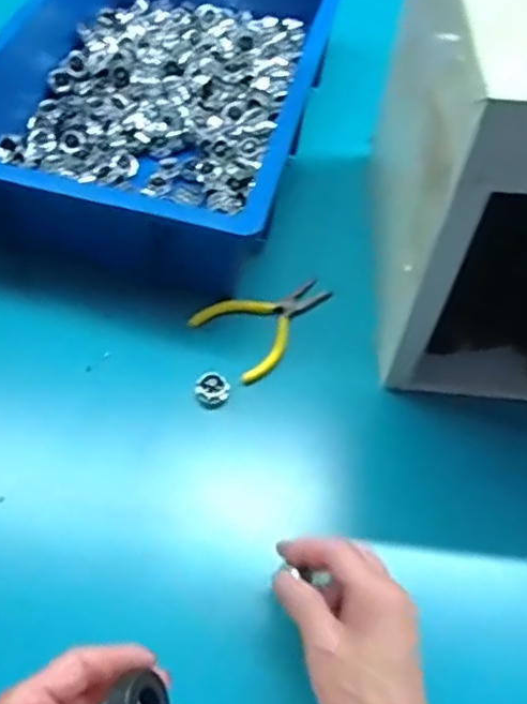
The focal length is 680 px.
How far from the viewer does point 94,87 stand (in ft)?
2.346

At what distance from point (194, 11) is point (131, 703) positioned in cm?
73.4

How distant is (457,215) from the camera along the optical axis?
404mm

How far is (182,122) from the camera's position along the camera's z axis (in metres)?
0.695

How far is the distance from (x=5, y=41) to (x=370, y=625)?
590mm

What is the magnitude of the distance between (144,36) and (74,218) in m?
0.315

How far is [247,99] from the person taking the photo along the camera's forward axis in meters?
0.706

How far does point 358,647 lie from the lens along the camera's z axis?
1.263ft

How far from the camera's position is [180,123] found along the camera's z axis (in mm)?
695

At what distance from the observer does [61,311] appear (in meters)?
0.586

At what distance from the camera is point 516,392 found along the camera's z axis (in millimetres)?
574

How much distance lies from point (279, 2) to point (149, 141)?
10.69 inches

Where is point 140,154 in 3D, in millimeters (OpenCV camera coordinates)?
(-126, -203, 677)

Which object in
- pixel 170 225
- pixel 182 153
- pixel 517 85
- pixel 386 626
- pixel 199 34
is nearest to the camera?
pixel 517 85

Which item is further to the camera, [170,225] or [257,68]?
[257,68]

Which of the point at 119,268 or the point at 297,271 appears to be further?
the point at 297,271

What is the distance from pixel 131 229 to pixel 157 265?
38 mm

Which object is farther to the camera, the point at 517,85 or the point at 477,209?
the point at 477,209

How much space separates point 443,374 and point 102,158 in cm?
38.9

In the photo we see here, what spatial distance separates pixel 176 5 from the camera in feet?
2.618

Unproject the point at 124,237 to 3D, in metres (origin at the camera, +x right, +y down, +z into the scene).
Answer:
(-0.118, -0.098, 0.567)

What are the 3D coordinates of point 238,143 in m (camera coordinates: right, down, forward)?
(-0.025, -0.212, 0.672)

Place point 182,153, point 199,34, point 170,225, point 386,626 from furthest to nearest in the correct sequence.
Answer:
point 199,34, point 182,153, point 170,225, point 386,626
